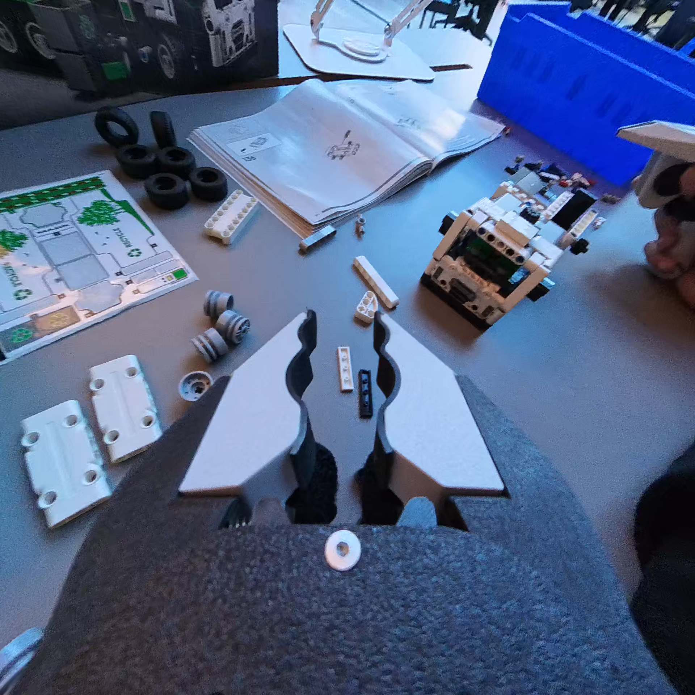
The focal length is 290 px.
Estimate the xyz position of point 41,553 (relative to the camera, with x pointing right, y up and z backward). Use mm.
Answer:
(-135, -91, -129)

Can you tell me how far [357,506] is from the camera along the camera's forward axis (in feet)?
0.53

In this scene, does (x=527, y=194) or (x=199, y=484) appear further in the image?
(x=527, y=194)

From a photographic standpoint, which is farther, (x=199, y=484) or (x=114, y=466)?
(x=114, y=466)

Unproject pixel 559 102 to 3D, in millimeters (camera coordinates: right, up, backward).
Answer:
(298, 344, -410)

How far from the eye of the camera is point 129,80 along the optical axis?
11.32 inches

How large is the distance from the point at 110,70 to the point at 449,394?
1.366 ft

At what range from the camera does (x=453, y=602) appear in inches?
1.73

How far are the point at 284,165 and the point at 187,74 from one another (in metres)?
0.17

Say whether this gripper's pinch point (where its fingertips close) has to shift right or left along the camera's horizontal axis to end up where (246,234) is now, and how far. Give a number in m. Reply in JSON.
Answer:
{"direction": "left", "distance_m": 0.085}

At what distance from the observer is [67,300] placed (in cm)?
18.8

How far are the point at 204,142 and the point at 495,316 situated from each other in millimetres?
318

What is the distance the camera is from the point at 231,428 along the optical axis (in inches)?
3.02

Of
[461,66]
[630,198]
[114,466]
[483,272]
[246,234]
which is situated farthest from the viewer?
[461,66]

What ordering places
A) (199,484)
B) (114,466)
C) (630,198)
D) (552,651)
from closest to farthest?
(552,651) < (199,484) < (114,466) < (630,198)

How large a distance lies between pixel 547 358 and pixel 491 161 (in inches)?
11.53

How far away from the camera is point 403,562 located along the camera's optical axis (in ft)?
0.16

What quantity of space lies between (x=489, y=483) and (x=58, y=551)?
184 millimetres

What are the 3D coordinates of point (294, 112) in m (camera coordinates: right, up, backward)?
(-0.059, 0.264, -0.328)

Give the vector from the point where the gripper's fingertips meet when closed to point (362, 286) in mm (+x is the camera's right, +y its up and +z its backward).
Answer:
(12, 36, -87)

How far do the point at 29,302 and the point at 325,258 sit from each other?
0.648 ft

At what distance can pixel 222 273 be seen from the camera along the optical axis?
220 mm

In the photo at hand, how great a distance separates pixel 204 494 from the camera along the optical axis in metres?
0.06

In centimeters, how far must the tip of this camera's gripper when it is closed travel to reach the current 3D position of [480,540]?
11.5

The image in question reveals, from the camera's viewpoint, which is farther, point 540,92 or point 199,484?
point 540,92

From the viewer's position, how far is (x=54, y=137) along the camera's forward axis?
258mm

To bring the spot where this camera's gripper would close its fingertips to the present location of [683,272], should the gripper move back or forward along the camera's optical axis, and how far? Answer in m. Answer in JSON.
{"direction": "forward", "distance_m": 0.148}
